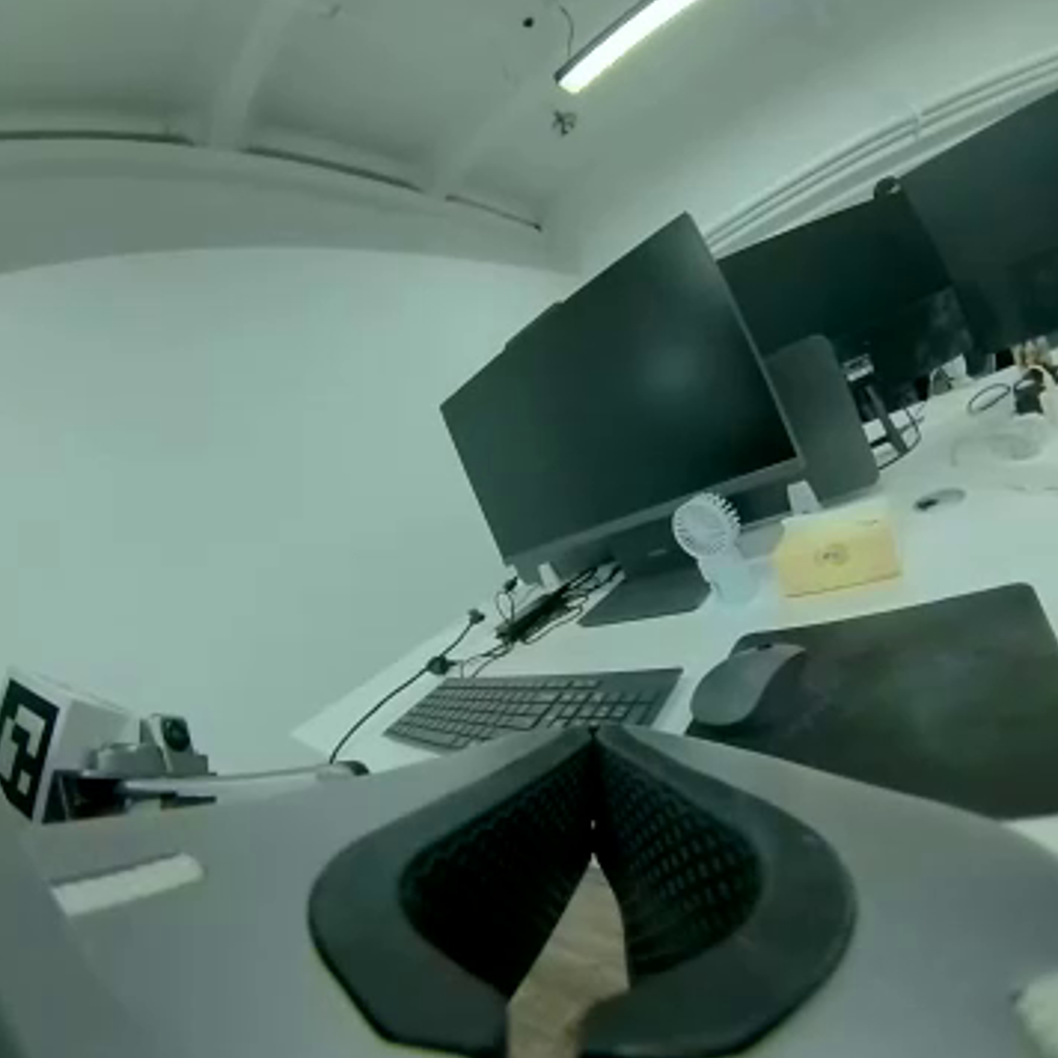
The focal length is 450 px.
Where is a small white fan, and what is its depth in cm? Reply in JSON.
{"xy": [702, 521], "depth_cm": 49.0}
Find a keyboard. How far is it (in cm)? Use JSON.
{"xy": [459, 711], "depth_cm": 51.2}
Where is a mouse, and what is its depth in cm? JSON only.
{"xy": [744, 690], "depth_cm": 30.6}
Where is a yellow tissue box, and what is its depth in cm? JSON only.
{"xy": [842, 548], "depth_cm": 39.8}
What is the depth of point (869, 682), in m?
0.270
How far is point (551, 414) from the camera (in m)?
0.641
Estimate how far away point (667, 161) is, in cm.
284.6
